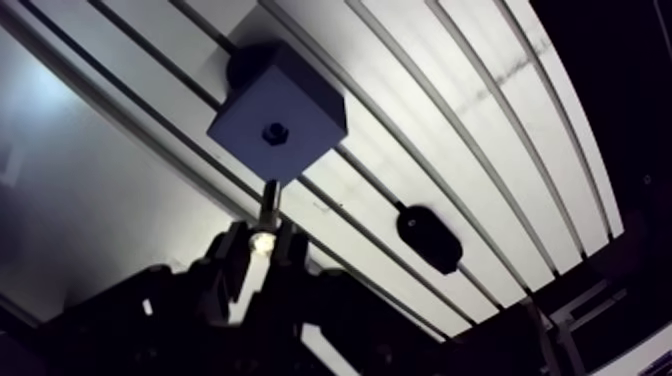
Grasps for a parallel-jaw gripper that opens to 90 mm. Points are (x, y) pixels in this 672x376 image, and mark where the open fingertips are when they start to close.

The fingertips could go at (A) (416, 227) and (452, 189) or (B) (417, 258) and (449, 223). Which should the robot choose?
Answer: B

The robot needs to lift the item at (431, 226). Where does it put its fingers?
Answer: [[401, 259], [464, 221]]

